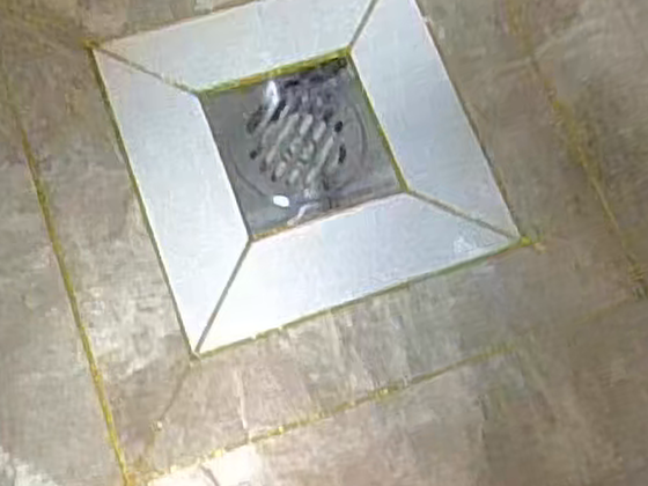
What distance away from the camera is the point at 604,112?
0.584 meters

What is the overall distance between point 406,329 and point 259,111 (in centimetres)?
16.5

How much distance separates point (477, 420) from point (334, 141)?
19.1 centimetres

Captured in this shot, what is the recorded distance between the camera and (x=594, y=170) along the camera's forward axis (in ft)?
1.876

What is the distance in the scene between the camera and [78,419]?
50.0 cm

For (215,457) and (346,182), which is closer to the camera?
(215,457)

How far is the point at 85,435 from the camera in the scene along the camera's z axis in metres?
0.498

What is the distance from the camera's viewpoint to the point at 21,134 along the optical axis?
54.8cm

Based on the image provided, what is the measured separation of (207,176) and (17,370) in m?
0.161

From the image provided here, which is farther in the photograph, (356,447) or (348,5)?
(348,5)

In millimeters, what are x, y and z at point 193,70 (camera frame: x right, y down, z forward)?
(-83, -110, 574)

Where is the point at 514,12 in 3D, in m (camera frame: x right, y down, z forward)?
(0.126, -0.153, 0.604)

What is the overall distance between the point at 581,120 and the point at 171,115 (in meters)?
0.259

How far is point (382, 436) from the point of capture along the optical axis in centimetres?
51.3

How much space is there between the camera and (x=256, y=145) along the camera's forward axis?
56.6 cm

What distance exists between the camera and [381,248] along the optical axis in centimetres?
54.9

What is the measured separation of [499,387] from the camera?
20.73 inches

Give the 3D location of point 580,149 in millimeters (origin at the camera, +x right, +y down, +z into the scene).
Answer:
(161, -59, 576)

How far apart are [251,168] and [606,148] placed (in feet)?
0.732

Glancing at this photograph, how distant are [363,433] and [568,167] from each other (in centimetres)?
21.0

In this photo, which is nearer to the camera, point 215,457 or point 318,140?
point 215,457
